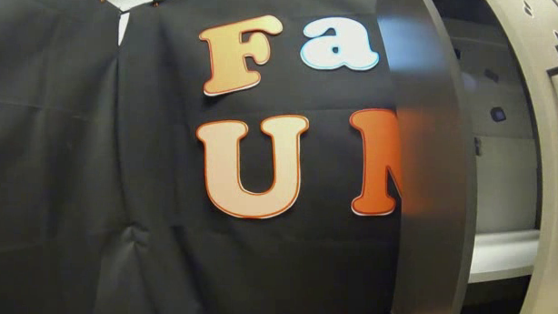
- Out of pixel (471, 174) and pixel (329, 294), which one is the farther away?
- It's pixel (329, 294).
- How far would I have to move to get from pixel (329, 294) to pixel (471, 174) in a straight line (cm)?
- About 60.4 cm.
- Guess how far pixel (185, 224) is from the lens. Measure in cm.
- Close to 83.7 cm.
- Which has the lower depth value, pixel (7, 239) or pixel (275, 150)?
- Pixel (7, 239) is the nearer one.
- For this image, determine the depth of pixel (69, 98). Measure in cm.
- I'd estimate 69.0 cm.
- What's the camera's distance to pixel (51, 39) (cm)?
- Estimated at 62.4 cm.
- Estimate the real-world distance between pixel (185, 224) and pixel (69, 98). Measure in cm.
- approx 57.9 cm
